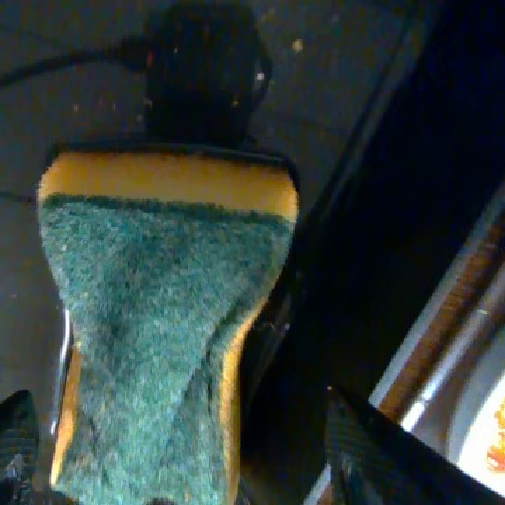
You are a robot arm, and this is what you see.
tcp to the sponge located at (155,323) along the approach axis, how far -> Looks like 0.012 m.
